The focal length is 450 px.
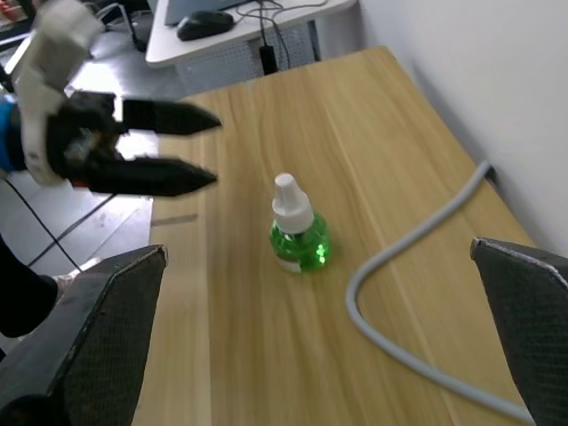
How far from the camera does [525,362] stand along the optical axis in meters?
0.08

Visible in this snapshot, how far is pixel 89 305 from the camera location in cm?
7.0

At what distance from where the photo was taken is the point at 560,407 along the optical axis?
73mm

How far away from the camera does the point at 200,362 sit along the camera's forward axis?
0.31 metres

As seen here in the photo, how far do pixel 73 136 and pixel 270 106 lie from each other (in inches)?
10.64

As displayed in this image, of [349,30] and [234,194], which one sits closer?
[234,194]

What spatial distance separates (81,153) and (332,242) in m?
0.19

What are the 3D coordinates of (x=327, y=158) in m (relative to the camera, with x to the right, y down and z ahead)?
(0.042, -0.053, 0.437)

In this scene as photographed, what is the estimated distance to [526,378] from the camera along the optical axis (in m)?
0.08

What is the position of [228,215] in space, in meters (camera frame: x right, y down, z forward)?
(-0.051, 0.003, 0.408)

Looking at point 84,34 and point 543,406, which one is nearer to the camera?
point 543,406

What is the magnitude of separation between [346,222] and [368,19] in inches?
22.66

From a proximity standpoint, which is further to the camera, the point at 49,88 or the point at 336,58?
the point at 336,58

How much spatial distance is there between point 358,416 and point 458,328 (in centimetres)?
8.4

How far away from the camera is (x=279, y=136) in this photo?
479mm

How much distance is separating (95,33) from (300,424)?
0.27 m

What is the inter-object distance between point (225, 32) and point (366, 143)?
0.48 m

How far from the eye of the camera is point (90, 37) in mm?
262

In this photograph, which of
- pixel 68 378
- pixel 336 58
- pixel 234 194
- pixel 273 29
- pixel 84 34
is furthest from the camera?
pixel 273 29

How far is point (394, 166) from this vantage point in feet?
1.33

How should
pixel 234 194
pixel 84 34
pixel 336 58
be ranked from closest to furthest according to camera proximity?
pixel 84 34, pixel 234 194, pixel 336 58

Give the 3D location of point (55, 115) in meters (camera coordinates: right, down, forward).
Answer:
(-0.149, -0.063, 0.288)

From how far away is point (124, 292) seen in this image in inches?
3.10
